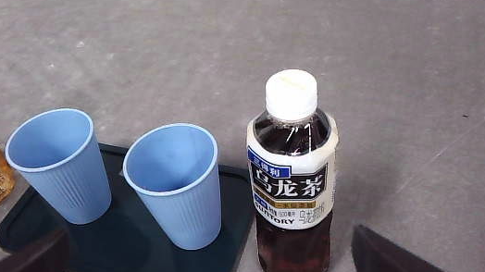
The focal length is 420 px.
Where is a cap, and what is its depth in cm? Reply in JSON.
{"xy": [292, 90], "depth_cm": 25.0}
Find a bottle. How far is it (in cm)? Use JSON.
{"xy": [292, 139], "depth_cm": 25.9}
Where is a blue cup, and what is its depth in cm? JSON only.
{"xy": [53, 151], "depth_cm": 43.9}
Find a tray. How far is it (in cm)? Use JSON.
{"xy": [121, 250], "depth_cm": 42.3}
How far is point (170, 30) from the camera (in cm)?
71.7
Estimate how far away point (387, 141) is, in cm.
47.9
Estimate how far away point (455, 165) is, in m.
0.442
